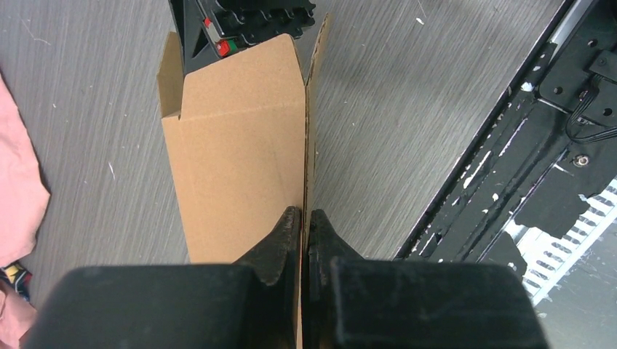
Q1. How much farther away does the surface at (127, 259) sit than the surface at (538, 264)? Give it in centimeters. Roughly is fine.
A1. 16 centimeters

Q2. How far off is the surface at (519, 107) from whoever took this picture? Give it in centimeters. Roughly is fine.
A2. 28 centimeters

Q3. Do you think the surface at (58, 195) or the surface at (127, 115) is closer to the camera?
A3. the surface at (127, 115)

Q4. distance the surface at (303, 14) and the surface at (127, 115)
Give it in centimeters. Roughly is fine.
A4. 31 centimeters

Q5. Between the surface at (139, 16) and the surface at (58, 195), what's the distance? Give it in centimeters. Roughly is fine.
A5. 30 centimeters

